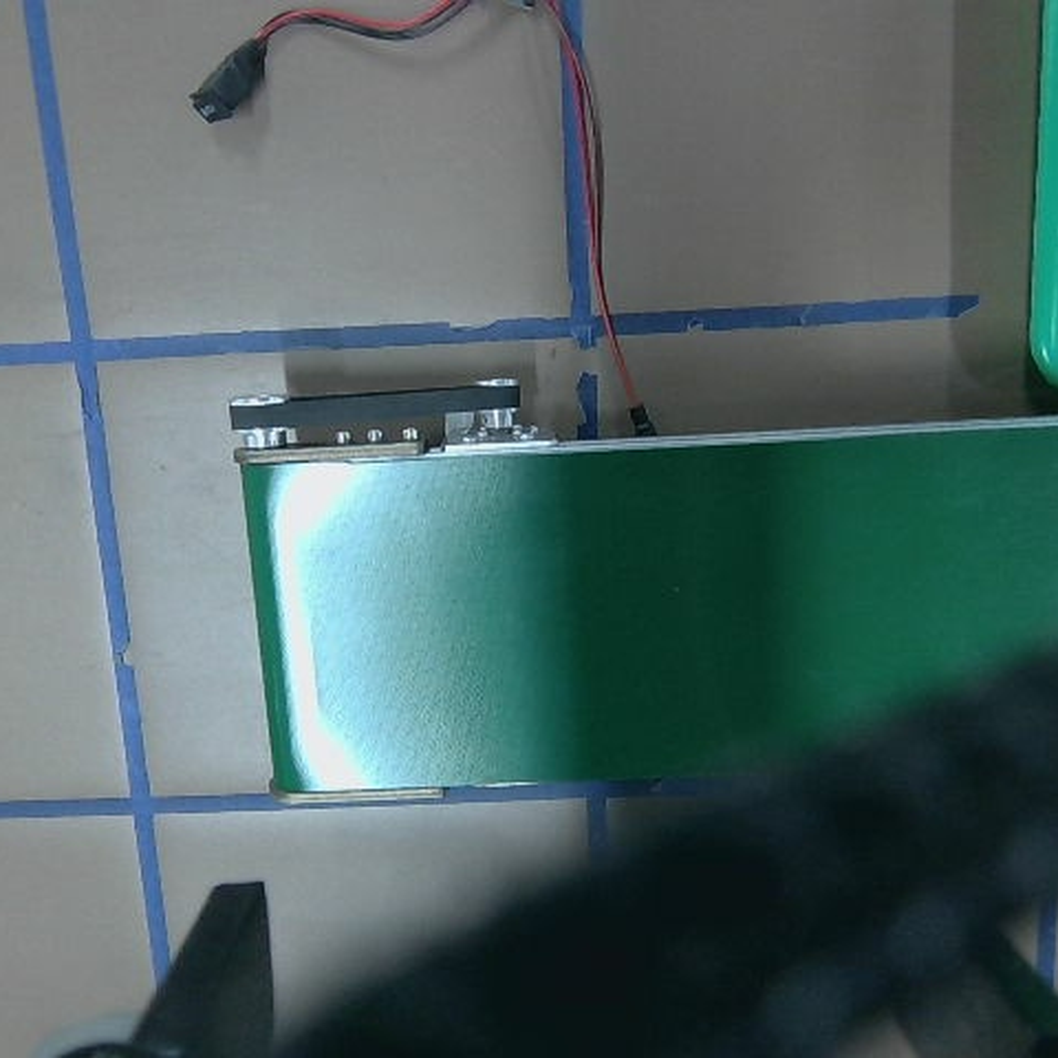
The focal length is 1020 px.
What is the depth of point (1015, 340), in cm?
48.1
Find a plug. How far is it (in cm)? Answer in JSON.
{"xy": [232, 82], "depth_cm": 44.6}
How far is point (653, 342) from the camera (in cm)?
48.5
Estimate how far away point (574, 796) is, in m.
0.533
